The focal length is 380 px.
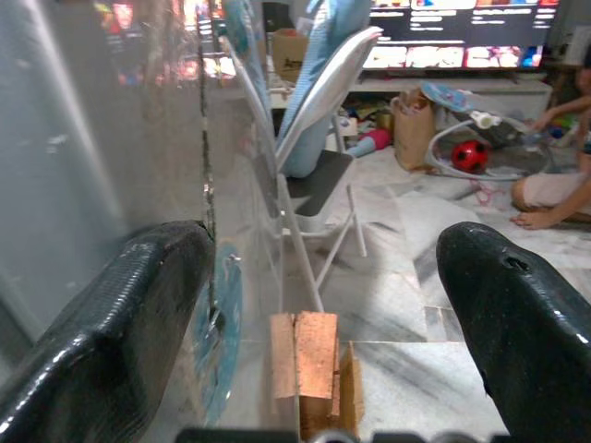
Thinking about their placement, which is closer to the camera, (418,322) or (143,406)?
(143,406)

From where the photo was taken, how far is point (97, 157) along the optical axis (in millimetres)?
81

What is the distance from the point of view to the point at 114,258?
72mm

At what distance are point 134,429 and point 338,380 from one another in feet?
2.74

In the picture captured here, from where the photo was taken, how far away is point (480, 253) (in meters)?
0.08

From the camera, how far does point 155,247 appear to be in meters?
0.07

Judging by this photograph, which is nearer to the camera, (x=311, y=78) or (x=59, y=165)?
(x=59, y=165)

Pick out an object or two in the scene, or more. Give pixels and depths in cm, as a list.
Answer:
- bricks (309, 354): 81.1 cm

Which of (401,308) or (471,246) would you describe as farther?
(401,308)

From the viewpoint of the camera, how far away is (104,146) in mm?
83

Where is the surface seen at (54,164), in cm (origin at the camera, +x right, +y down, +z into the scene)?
(-5.1, -1.2, 7.9)

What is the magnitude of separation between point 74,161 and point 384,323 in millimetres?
1087

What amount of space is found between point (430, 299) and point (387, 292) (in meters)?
0.13

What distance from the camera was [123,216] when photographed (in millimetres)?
86

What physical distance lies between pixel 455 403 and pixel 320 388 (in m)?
0.37

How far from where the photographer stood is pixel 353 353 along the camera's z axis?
951 millimetres

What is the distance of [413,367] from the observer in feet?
3.17

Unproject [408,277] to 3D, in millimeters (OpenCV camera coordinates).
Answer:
(361, 187, 1228)
